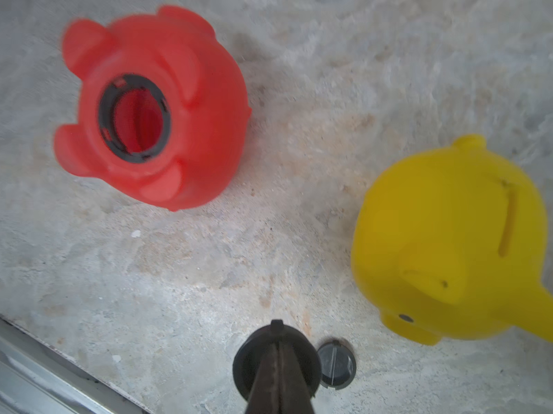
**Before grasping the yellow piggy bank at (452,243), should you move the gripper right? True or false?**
True

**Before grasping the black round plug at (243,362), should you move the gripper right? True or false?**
False

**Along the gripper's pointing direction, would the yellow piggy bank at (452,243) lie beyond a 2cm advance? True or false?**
True

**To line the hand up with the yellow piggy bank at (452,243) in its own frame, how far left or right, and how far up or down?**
Right: 8.4cm, then up: 2.8cm

